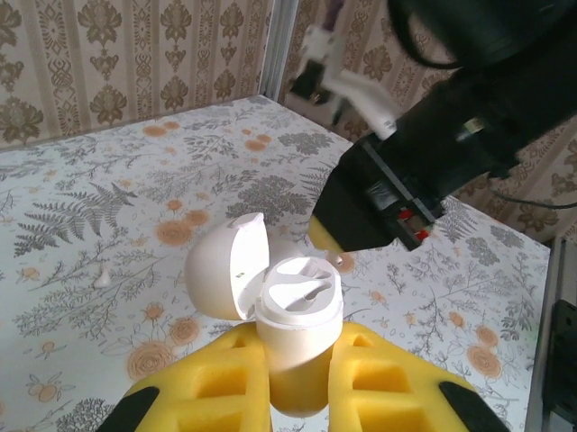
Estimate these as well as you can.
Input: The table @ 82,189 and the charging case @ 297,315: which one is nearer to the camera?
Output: The charging case
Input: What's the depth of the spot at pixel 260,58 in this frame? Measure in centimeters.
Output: 86.5 centimeters
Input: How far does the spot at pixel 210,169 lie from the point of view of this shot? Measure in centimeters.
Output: 57.4 centimeters
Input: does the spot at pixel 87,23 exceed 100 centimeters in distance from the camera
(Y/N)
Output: N
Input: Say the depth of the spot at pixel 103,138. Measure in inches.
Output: 22.6 inches
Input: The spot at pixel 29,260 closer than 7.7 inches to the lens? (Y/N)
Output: N
